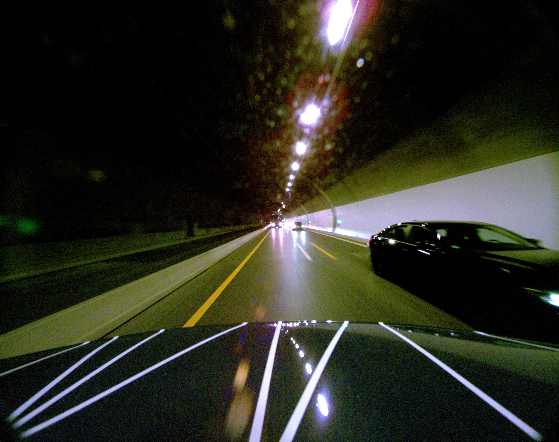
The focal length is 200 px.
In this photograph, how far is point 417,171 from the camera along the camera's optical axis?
8.70 m

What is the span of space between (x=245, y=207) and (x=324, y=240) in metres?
37.4

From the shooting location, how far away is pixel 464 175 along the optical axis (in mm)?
6904

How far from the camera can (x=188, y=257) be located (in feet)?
32.2

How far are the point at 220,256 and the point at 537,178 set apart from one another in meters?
9.87

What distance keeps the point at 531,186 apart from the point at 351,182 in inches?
405

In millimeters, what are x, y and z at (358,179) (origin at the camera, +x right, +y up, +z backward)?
(5524, 3120, -13927)

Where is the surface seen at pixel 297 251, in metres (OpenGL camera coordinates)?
(0.88, -1.52, -10.38)

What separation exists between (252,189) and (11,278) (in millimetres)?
31586

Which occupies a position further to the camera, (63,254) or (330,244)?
(330,244)

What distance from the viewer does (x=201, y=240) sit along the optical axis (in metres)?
19.1

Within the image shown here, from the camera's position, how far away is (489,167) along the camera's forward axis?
19.8 feet

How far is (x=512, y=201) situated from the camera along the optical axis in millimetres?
5681

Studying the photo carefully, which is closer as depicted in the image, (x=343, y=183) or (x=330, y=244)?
(x=330, y=244)

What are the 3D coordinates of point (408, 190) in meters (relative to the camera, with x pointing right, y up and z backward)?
(6.43, 1.62, -9.88)

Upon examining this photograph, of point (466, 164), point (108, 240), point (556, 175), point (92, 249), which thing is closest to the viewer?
point (556, 175)

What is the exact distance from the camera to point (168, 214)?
1760 centimetres

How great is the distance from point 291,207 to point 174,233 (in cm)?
4493

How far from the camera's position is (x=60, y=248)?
885 cm

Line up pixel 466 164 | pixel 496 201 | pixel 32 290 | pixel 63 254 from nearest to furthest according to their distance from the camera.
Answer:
pixel 32 290
pixel 496 201
pixel 466 164
pixel 63 254

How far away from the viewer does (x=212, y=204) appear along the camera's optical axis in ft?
90.3

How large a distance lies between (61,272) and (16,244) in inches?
76.2
